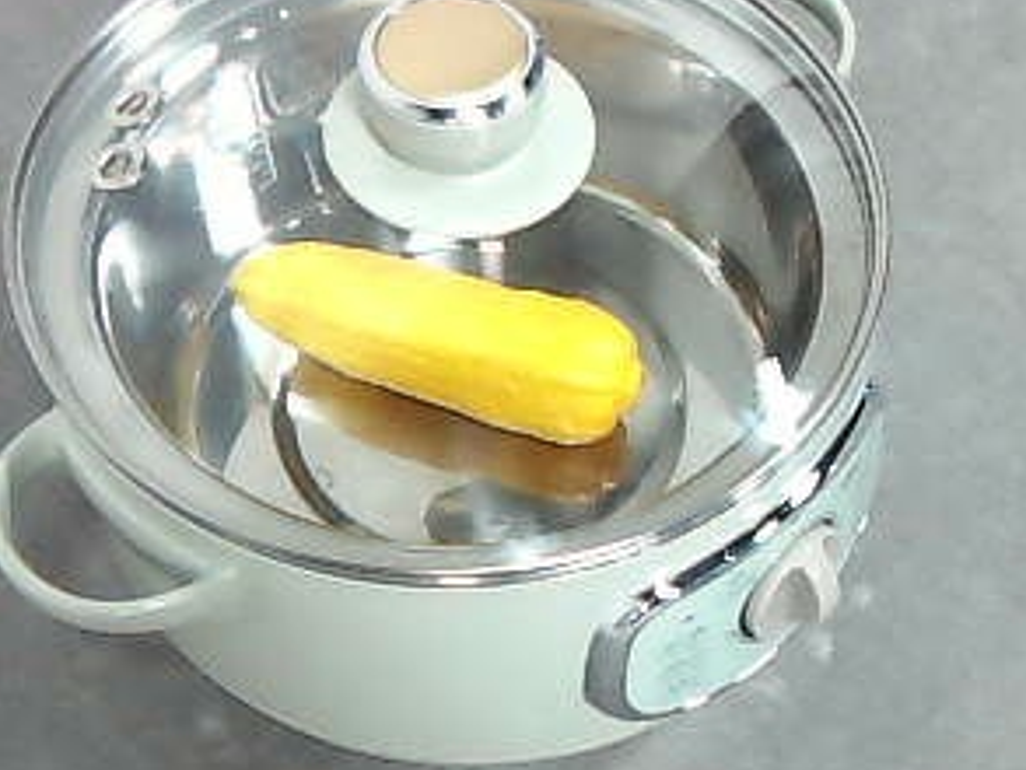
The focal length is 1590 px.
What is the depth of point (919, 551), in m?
0.562
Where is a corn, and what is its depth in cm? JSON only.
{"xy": [534, 362], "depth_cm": 45.2}
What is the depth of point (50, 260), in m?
0.428
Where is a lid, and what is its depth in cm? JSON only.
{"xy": [516, 96], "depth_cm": 39.4}
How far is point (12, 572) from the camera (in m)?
0.402
